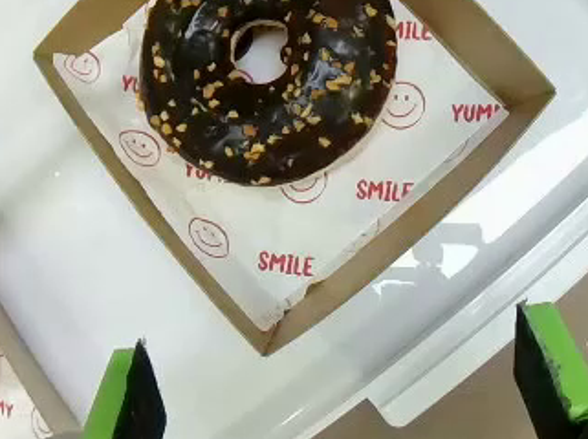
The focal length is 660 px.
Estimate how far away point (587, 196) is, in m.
0.211
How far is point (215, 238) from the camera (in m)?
0.226
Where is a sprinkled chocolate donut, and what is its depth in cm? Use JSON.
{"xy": [277, 132], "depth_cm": 21.0}
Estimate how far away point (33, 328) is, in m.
0.246
